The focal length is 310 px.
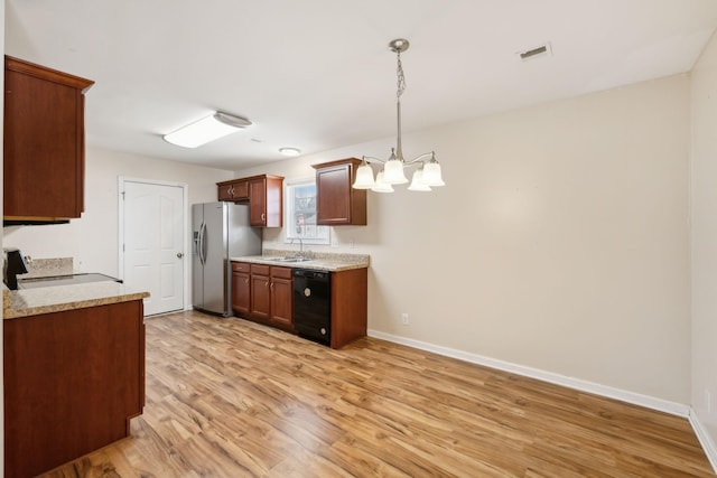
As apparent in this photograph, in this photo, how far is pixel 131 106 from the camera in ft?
9.26

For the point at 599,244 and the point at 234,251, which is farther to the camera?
the point at 234,251

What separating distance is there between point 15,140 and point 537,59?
10.0ft

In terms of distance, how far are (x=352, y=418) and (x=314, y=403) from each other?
0.34 meters

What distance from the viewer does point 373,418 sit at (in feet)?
7.23

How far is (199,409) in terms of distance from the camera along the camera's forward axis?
2299mm

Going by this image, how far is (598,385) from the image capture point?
100 inches

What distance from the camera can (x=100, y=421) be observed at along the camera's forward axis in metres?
1.88

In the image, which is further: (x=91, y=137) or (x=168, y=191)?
(x=168, y=191)

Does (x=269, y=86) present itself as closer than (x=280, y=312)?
Yes

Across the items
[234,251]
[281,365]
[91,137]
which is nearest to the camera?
[281,365]

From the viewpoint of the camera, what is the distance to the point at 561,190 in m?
2.68

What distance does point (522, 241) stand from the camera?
2.87m

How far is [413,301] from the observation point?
3555mm

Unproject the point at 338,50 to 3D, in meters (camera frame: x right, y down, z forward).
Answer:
(-0.12, -1.18, 1.98)

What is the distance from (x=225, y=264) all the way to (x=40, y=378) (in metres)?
3.08

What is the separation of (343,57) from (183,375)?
9.62ft

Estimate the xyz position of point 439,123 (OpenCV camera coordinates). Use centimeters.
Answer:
(85, -121, 329)

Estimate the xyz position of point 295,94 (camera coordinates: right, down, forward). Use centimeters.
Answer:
(-52, -119, 260)

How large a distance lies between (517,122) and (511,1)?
149 centimetres

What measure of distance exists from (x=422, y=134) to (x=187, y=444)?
3361 millimetres

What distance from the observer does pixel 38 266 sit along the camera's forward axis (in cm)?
363

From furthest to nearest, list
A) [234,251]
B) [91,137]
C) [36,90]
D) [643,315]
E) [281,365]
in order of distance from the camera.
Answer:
[234,251] > [91,137] > [281,365] > [643,315] > [36,90]
